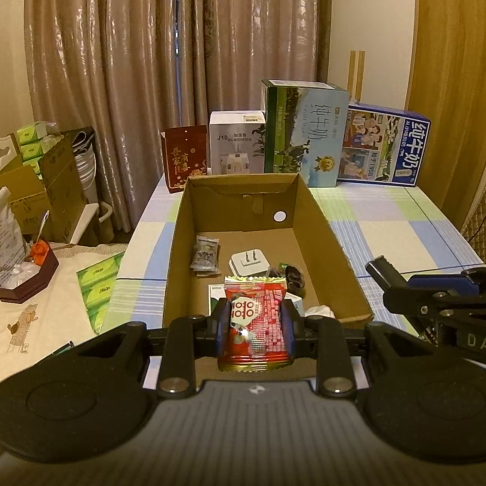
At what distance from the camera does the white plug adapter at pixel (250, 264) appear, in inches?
18 in
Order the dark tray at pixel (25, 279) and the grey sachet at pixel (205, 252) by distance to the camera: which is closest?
the grey sachet
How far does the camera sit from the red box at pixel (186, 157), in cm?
66 cm
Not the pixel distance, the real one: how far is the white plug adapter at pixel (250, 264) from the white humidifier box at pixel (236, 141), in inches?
13 in
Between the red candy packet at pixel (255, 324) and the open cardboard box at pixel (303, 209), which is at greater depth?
the open cardboard box
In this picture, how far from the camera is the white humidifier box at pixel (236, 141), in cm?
64 cm
